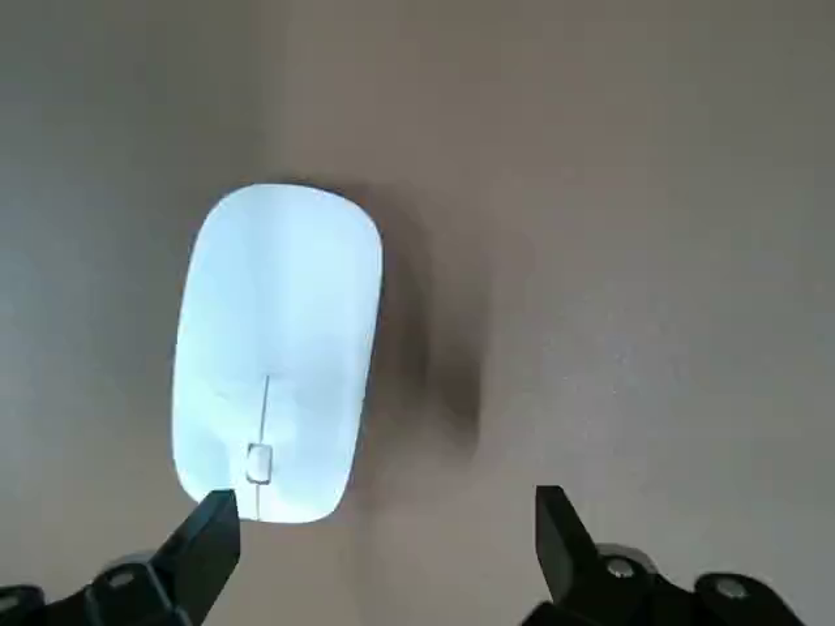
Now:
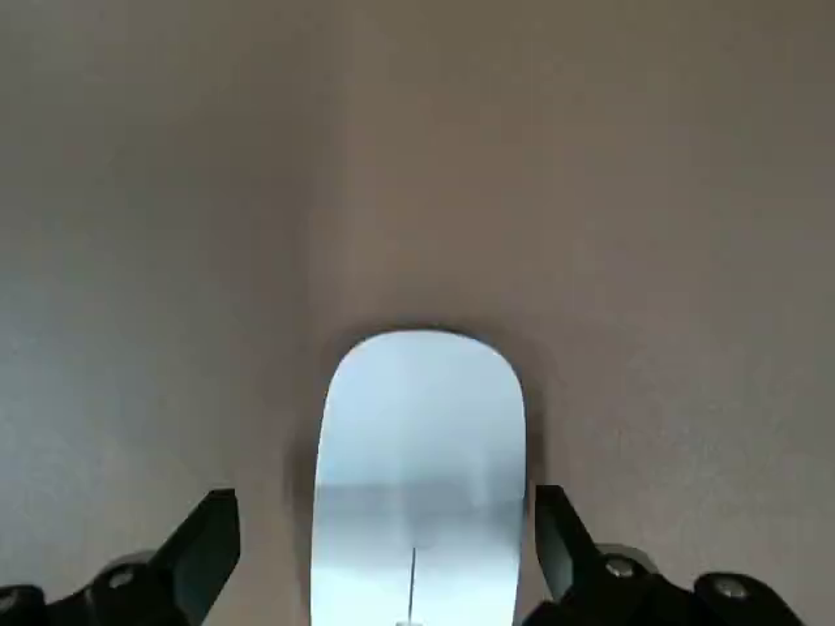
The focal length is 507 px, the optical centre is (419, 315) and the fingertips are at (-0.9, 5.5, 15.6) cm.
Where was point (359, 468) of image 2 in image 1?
[221, 314]
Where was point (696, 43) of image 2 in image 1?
out of view
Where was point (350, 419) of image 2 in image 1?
[215, 266]
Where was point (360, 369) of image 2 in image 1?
[230, 219]
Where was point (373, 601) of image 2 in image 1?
[228, 419]
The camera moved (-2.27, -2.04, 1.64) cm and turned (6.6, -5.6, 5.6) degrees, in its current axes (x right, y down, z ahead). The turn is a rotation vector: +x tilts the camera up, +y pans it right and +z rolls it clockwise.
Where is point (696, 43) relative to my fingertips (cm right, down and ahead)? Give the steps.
In image 1: out of view, so can't triangulate
Depth ≈ 14.7 cm
Right of the camera = (x - centre x) * depth / focal length = (696 - 419) * 14.7 / 507 = 8.0 cm
Down from the camera = (y - centre y) * depth / focal length = (43 - 315) * 14.7 / 507 = -7.9 cm
Offset = (right, down, depth) - fingertips = (8.0, -7.9, 14.7) - (-0.9, 5.5, 15.6) = (8.9, -13.4, -0.9) cm
Would the fingertips close on that exact spot? no
